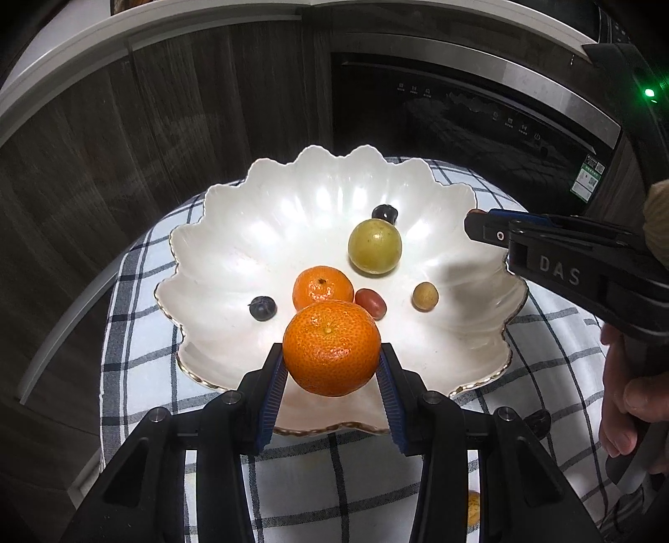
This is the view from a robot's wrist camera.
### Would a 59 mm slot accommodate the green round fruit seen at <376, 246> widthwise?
Yes

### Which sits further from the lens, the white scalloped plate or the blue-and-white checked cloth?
The white scalloped plate

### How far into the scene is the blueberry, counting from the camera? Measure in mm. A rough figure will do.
Approximately 201 mm

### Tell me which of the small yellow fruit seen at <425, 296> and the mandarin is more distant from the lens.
The small yellow fruit

